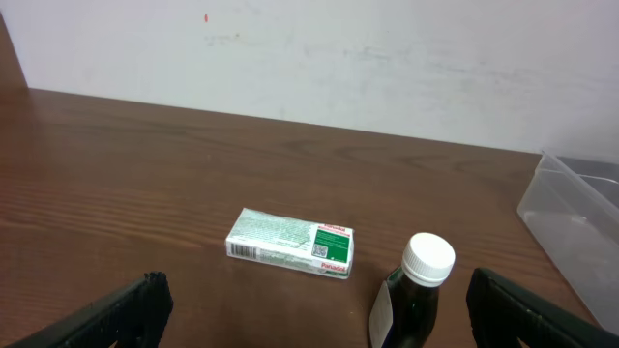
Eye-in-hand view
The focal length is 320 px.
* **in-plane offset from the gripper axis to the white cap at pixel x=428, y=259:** right 0.07 metres, down 0.06 metres
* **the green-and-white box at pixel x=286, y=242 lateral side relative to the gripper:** left
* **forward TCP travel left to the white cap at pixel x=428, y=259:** 0.08 metres
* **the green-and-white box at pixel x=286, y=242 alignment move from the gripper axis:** left 0.02 metres, down 0.12 metres
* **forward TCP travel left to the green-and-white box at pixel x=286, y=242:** 0.17 metres
